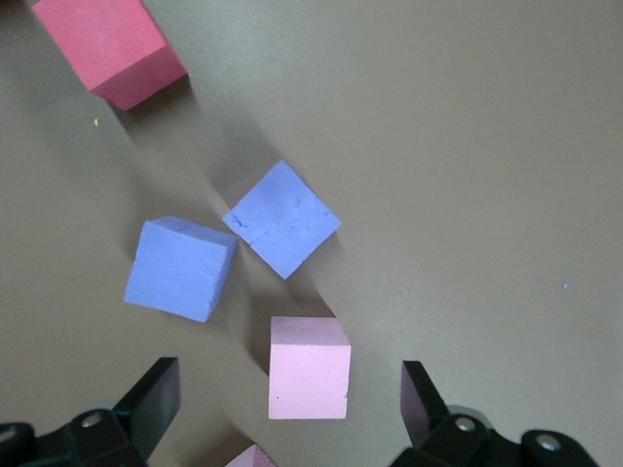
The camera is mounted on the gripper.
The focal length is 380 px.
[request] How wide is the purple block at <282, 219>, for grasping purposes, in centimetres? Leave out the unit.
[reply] 6.1
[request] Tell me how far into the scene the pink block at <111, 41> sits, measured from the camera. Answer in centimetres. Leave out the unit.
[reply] 24.0
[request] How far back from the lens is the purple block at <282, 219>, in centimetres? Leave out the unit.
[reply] 26.6
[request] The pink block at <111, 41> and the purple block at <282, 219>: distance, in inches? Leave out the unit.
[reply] 6.3
